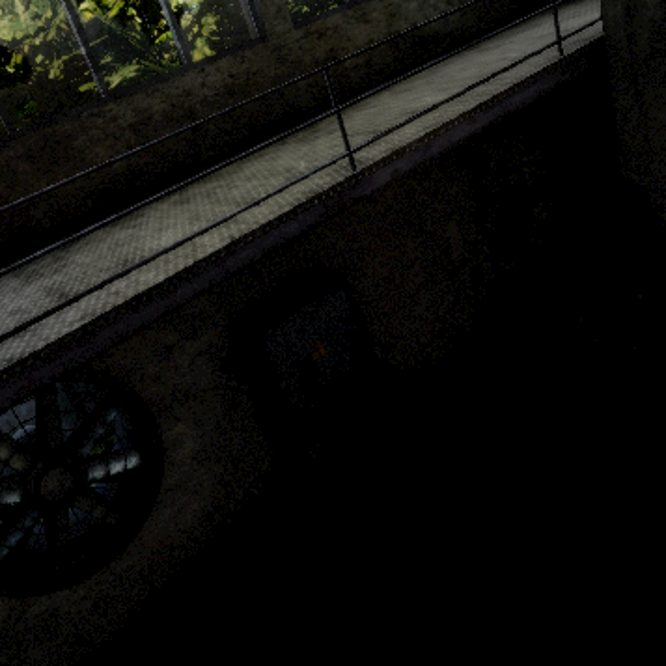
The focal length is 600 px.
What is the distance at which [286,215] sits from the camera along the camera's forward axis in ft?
11.6

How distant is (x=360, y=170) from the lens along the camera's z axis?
151 inches

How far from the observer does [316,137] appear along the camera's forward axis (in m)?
5.39

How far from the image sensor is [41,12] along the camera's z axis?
31.2ft

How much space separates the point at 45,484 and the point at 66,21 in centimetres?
914

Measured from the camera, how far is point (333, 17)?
254 inches

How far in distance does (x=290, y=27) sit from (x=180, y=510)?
208 inches

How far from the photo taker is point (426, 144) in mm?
4330

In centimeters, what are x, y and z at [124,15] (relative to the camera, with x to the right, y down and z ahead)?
(-362, -549, 955)

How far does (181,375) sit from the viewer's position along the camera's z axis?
239 inches

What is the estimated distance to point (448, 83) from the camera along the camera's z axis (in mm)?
5668

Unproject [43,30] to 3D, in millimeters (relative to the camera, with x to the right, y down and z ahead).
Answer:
(-5107, -5348, 9569)

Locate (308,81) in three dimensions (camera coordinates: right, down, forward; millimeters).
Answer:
(-295, -2767, 6405)

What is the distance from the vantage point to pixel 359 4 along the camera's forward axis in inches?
265
